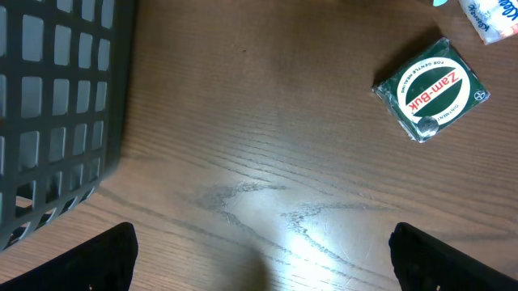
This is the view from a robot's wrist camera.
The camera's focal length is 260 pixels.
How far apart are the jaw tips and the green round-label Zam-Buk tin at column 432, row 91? approx. 20.2 centimetres
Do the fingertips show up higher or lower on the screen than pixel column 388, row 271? higher
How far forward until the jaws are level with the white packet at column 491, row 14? approx. 15.5 centimetres
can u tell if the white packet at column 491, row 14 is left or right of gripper right
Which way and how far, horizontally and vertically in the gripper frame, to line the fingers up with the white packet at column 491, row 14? 17.9 centimetres right, then 7.5 centimetres up
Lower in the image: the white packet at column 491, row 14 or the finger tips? the finger tips
